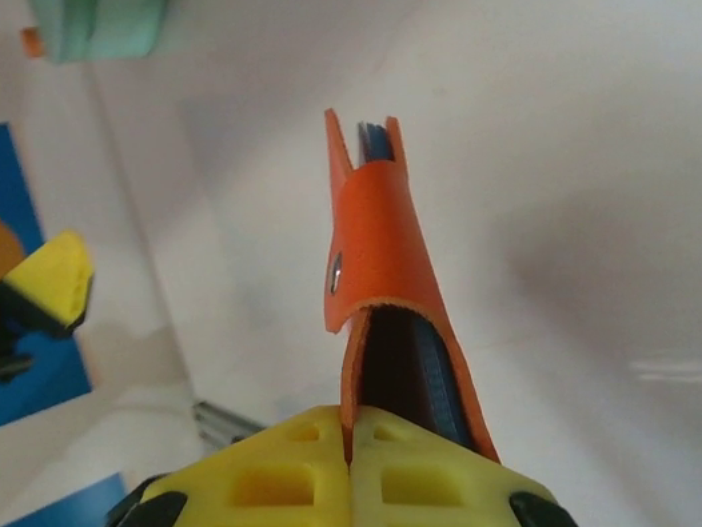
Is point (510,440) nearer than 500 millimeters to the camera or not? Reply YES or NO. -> YES
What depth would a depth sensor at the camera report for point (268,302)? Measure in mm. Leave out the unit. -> 425
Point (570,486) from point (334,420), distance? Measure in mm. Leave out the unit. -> 164
